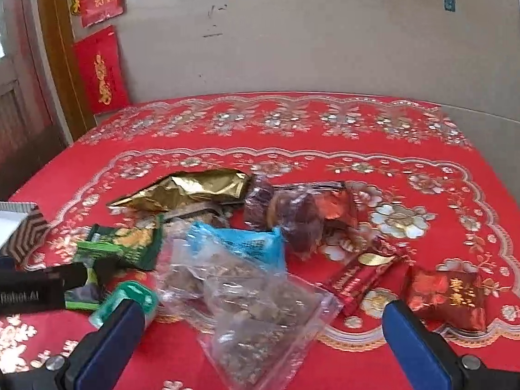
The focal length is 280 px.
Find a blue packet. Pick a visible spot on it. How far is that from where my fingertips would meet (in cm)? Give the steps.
Where the fingertips would meet: pixel (265, 296), depth ≈ 12.9 cm
Blue packet: pixel (248, 244), depth ≈ 21.9 cm
Ahead = object depth − fingertip depth = 21.9 − 12.9 = 9.0 cm
Right of the fingertips ≈ -1.2 cm
Down from the fingertips ≈ -1.7 cm
Distance = √(ahead² + right² + down²) = √(9.0² + (-1.2)² + (-1.7)²) = 9.2 cm
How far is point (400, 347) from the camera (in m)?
0.089
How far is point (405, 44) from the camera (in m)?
0.495
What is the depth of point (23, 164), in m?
0.580
